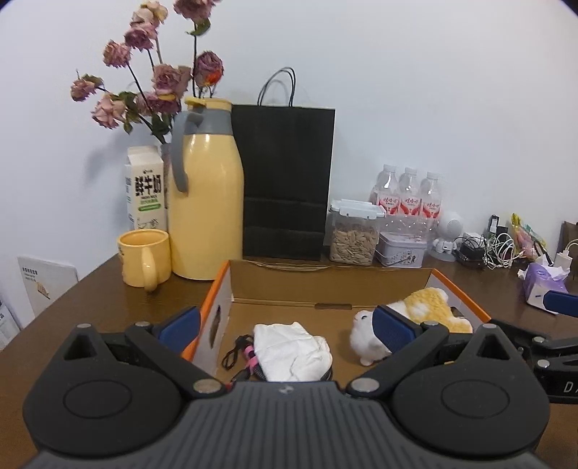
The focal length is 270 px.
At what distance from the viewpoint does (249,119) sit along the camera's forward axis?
51.2 centimetres

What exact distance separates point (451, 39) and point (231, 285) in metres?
0.852

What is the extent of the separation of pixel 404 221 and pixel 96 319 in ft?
2.183

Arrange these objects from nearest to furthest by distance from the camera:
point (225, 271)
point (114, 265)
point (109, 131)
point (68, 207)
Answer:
point (225, 271) < point (114, 265) < point (109, 131) < point (68, 207)

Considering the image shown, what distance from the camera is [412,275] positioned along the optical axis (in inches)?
15.33

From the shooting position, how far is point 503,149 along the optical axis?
1.958 feet

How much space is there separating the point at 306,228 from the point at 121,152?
21.71 inches

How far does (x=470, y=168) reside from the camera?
62.5 cm

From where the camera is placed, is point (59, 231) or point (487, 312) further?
point (59, 231)

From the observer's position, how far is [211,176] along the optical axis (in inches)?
15.97

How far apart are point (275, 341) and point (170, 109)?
43.9cm

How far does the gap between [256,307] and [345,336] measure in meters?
0.135

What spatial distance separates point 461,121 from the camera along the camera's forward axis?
583 mm

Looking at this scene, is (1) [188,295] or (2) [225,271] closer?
(2) [225,271]

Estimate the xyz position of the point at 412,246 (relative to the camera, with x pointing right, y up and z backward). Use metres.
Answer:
(0.280, -0.011, -0.561)

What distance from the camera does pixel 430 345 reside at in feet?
0.251

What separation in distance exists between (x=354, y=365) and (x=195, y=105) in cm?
43.9

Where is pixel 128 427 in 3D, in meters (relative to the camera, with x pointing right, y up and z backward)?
(-0.033, -0.039, -0.039)

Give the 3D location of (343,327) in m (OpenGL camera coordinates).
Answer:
(0.076, -0.118, -0.353)

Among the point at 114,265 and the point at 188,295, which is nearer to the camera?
the point at 188,295

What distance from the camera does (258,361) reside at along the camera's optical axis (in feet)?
0.813

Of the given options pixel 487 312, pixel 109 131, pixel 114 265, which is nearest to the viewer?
pixel 487 312

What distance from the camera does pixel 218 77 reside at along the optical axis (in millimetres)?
382
